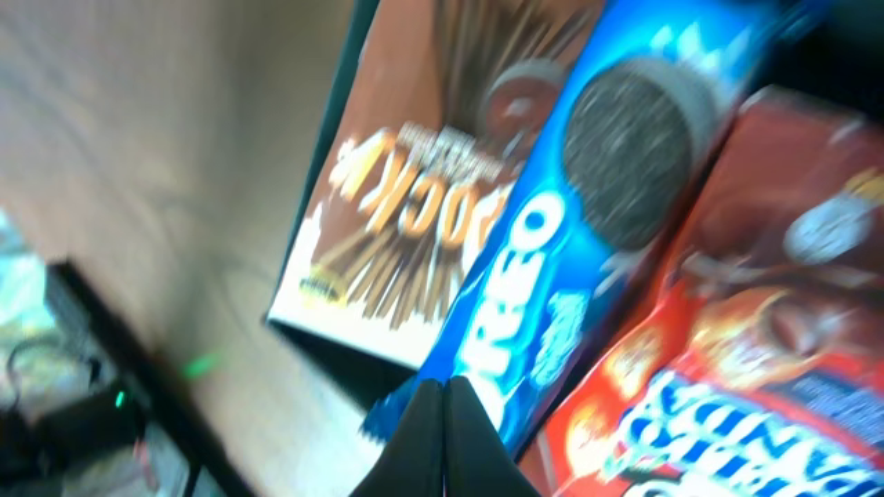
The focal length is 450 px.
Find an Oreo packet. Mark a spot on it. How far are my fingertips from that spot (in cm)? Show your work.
Where the fingertips would meet: pixel (437, 411), depth ≈ 9.5 cm
Oreo packet: pixel (673, 53), depth ≈ 10.3 cm
Forward = object depth − fingertip depth = 10.3 − 9.5 = 0.8 cm
Right of the fingertips ≈ 5.4 cm
Down from the fingertips ≈ -7.9 cm
Straight-line distance = √(forward² + right² + down²) = √(0.8² + 5.4² + (-7.9)²) = 9.6 cm
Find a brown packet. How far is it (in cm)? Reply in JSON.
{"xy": [464, 64], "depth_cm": 14.4}
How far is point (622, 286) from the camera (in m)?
0.12
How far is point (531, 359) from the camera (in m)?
0.13
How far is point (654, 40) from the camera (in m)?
0.10
